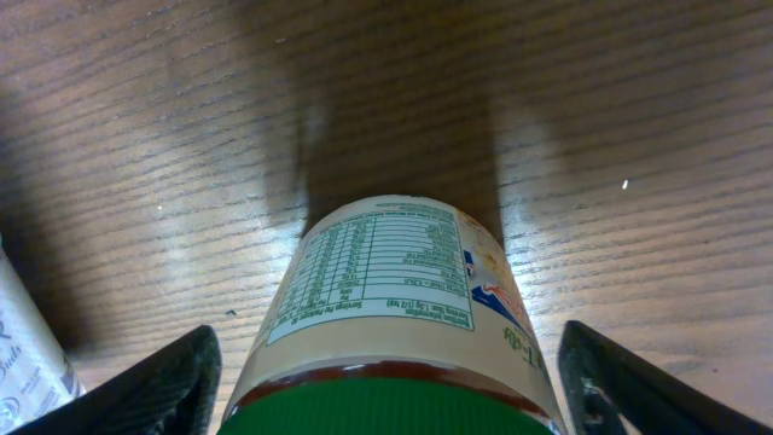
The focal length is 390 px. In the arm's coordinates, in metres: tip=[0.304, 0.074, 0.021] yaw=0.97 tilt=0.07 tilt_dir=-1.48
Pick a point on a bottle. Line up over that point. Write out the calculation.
Bottle: at (395, 349)
Where the gripper would land: (389, 275)
Error right in the picture: about 0.004 m
Error up in the picture: about 0.027 m (as if seen from straight overhead; perspective puts the point's pixel below the landing spot)
Picture right, in the arm's axes = (cos(yaw), sin(yaw)) = (cos(0.97), sin(0.97)) = (0.565, 0.825)
Picture up, in the arm's axes = (-sin(yaw), cos(yaw)) = (-0.825, 0.565)
Move = error right * picture right + error up * picture up = 0.004 * (0.565, 0.825) + 0.027 * (-0.825, 0.565) = (-0.020, 0.019) m
Goal = tip + move = (0.304, 0.074) + (-0.020, 0.019) = (0.284, 0.093) m
Length of the move = sqrt((-0.020)^2 + 0.019^2) = 0.028 m
Lined up before moving (within 0.02 m)? 0.028 >= 0.02, so no
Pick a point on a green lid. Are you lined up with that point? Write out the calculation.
Green lid: at (377, 405)
Where the gripper would land: (389, 275)
Error right in the picture: about 0.002 m
Error up in the picture: about 0.026 m (as if seen from straight overhead; perspective puts the point's pixel below the landing spot)
Picture right, in the arm's axes = (cos(yaw), sin(yaw)) = (cos(0.97), sin(0.97)) = (0.565, 0.825)
Picture up, in the arm's axes = (-sin(yaw), cos(yaw)) = (-0.825, 0.565)
Move = error right * picture right + error up * picture up = 0.002 * (0.565, 0.825) + 0.026 * (-0.825, 0.565) = (-0.020, 0.016) m
Goal = tip + move = (0.304, 0.074) + (-0.020, 0.016) = (0.284, 0.090) m
Length of the move = sqrt((-0.020)^2 + 0.016^2) = 0.026 m
Lined up (within 0.02 m)? 0.026 >= 0.02, so no
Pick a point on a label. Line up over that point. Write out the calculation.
Label: at (399, 290)
Where the gripper would land: (389, 275)
Error right in the picture: about 0.004 m
Error up in the picture: about 0.027 m (as if seen from straight overhead; perspective puts the point's pixel below the landing spot)
Picture right, in the arm's axes = (cos(yaw), sin(yaw)) = (cos(0.97), sin(0.97)) = (0.565, 0.825)
Picture up, in the arm's axes = (-sin(yaw), cos(yaw)) = (-0.825, 0.565)
Move = error right * picture right + error up * picture up = 0.004 * (0.565, 0.825) + 0.027 * (-0.825, 0.565) = (-0.020, 0.019) m
Goal = tip + move = (0.304, 0.074) + (-0.020, 0.019) = (0.284, 0.093) m
Length of the move = sqrt((-0.020)^2 + 0.019^2) = 0.028 m
Lined up before moving (within 0.02 m)? 0.028 >= 0.02, so no
